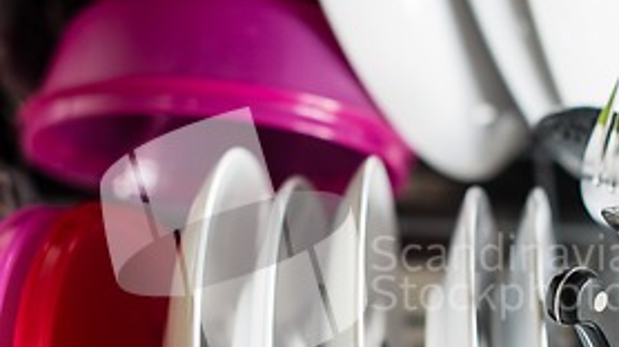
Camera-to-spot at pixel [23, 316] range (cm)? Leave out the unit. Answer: 78.7
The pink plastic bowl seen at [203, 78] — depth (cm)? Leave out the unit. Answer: 87.0
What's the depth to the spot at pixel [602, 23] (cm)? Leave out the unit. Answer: 90.3
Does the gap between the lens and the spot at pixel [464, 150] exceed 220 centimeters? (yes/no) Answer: no
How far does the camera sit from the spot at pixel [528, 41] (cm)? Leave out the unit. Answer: 91.8
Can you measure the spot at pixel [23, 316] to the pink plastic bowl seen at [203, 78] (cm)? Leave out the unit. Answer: 14.8
